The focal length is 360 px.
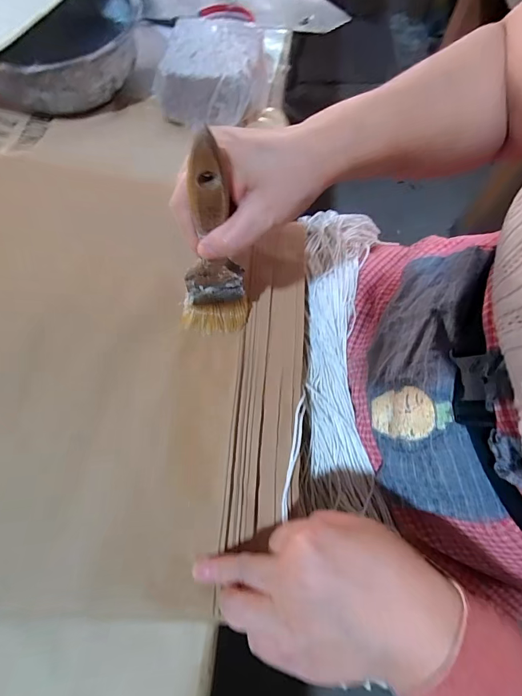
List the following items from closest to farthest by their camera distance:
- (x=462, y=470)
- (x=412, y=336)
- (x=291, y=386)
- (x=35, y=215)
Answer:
(x=462, y=470), (x=412, y=336), (x=291, y=386), (x=35, y=215)

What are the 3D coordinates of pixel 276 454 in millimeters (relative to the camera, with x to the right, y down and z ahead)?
(13, 90, 302)

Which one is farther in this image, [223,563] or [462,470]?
[462,470]

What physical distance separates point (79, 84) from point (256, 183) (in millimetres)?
357

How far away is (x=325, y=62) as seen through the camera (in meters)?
1.650

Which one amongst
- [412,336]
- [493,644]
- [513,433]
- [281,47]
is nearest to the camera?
[493,644]

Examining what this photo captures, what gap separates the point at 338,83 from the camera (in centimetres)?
170.1

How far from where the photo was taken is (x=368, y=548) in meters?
0.196

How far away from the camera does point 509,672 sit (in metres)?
0.160

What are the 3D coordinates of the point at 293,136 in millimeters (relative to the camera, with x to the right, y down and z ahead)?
(20, -131, 222)

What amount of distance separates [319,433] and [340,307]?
0.141 metres

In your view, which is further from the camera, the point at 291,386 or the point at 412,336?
the point at 291,386

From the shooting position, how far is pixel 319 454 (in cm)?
35.6

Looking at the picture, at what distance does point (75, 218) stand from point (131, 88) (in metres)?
0.233

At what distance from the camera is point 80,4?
470 mm

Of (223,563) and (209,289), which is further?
(209,289)

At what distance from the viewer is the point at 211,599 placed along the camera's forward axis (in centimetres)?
23.3

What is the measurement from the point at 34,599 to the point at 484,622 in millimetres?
251

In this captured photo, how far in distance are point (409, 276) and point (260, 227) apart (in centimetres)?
18.1

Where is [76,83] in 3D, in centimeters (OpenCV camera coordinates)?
(-21.5, -30.7, 41.3)

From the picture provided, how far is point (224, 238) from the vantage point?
0.730 feet

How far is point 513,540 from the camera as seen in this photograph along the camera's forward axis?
0.879 ft
